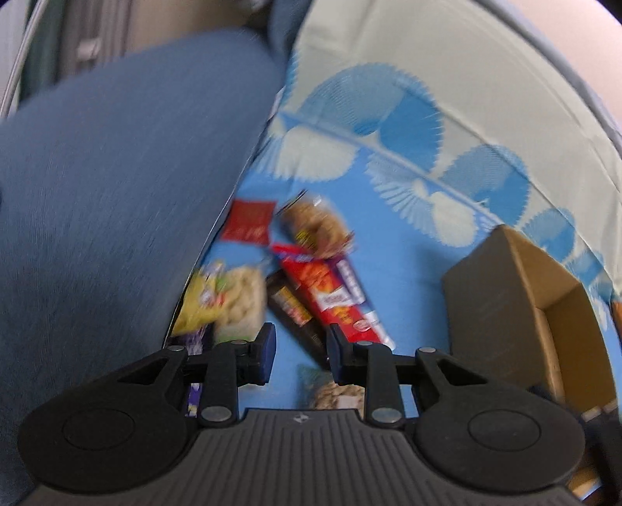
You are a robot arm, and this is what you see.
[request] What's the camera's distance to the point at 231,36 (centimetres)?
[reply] 34.6
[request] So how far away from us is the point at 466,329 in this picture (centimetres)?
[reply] 31.0
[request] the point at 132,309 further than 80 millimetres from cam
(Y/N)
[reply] Y
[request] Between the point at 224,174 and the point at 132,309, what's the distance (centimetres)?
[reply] 15.7
